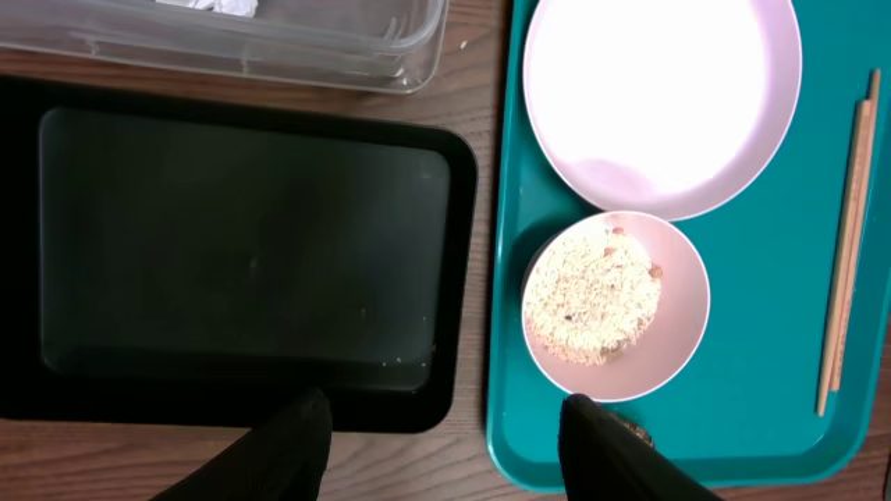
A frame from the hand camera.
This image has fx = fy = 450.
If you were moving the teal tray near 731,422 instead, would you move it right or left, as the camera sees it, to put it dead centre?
left
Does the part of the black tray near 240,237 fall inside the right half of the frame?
no
